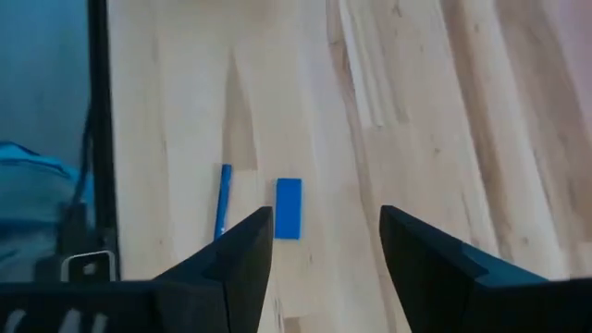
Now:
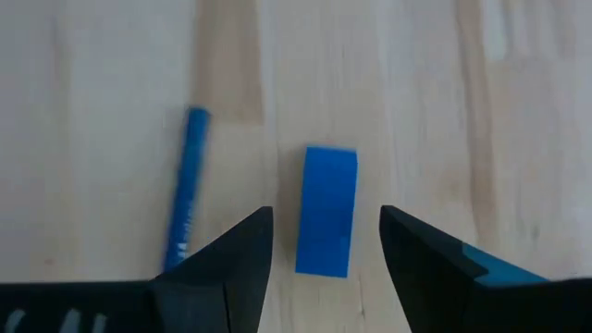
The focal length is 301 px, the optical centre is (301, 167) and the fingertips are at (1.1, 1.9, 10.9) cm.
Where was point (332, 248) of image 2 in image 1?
[291, 224]
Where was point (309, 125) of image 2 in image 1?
[278, 168]
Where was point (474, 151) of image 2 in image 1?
[360, 177]
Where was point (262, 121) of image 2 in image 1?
[256, 168]
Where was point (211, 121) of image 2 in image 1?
[232, 170]
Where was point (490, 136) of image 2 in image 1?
[368, 170]
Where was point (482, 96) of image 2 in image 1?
[362, 149]
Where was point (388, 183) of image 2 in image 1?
[318, 194]
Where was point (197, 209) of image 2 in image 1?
[228, 212]
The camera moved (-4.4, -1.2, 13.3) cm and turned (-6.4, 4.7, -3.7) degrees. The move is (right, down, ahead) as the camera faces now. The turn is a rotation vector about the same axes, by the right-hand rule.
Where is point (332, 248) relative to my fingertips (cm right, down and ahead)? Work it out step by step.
Match in image 1: (291, 224)
Lens distortion: small
Corrected for the turn = (291, 224) rotated by (6.4, -4.7, 3.7) degrees = (264, 188)
Shift in x = 264 - 332 = -68 px
Pixels from centre = 264 - 301 = -37 px
Depth = (focal length × move right - pixels from centre × move ahead) / shift = (301 × (-4.4) - (-37) × 13.3) / (-68) = (-1324.4 - (-492.1)) / (-68) = -832.3 / (-68) = 12.2 cm
Right of the camera = (x - centre x) × depth / focal length = (332 - 301) × 12.2 / 301 = 1.3 cm
Down from the camera = (y - centre y) × depth / focal length = (248 - 167) × 12.2 / 301 = 3.3 cm
From the fingertips = (right, down, depth) - fingertips = (1.3, 3.3, 12.2) - (1.1, 1.9, 10.9) = (0.2, 1.4, 1.3) cm
Is that point where the fingertips would close? maybe
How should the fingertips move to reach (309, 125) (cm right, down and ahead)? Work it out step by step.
Match in image 1: (278, 168)
Lens distortion: small
Corrected for the turn = (278, 168) rotated by (6.4, -4.7, 3.7) degrees = (254, 132)
Shift in x = 254 - 309 = -55 px
Pixels from centre = 254 - 301 = -47 px
Depth = (focal length × move right - pixels from centre × move ahead) / shift = (301 × (-4.4) - (-47) × 13.3) / (-55) = (-1324.4 - (-625.1)) / (-55) = -699.3 / (-55) = 12.7 cm
Right of the camera = (x - centre x) × depth / focal length = (309 - 301) × 12.7 / 301 = 0.3 cm
Down from the camera = (y - centre y) × depth / focal length = (125 - 167) × 12.7 / 301 = -1.8 cm
From the fingertips = (right, down, depth) - fingertips = (0.3, -1.8, 12.7) - (1.1, 1.9, 10.9) = (-0.8, -3.7, 1.8) cm
Is that point where the fingertips would close? no
